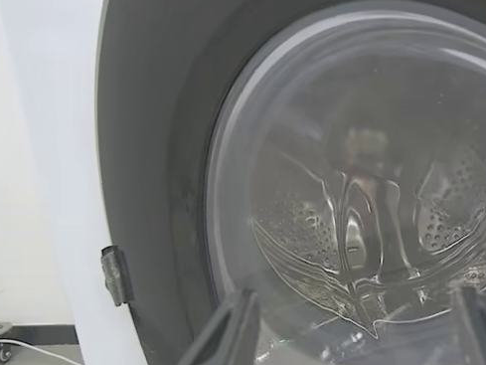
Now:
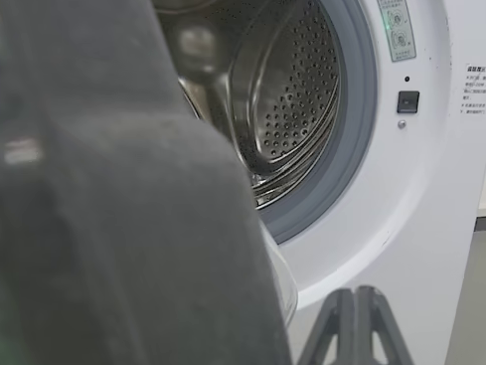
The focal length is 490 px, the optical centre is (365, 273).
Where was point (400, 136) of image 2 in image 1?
out of view
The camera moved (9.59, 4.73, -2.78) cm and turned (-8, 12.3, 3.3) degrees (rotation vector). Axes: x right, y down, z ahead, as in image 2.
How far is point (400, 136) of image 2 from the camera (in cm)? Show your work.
Match in image 1: out of view, so can't triangulate
Depth ≈ 51.2 cm
